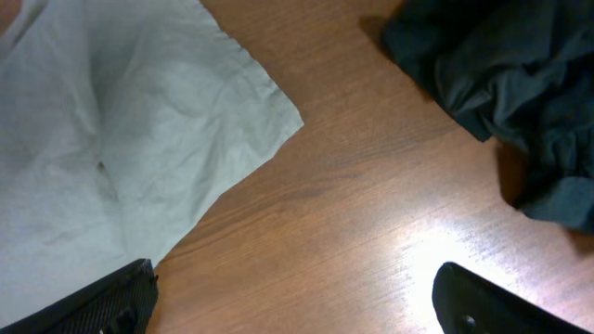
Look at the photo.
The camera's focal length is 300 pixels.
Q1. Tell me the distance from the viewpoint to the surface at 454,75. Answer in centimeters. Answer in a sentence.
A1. The surface at 454,75 sits about 32.4 centimetres away.

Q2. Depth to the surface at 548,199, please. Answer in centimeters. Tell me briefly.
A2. 32.9 centimetres.

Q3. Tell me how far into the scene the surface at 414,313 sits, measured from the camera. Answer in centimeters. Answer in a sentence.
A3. Its depth is about 35.7 centimetres.

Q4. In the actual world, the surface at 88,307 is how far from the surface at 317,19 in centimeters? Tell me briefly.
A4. Straight line: 35.4 centimetres.

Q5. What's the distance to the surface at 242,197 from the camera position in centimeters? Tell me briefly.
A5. About 34.6 centimetres.

